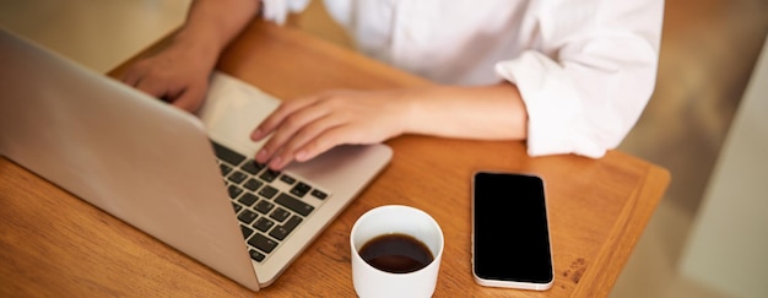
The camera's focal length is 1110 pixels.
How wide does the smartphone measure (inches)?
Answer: About 2.9 in
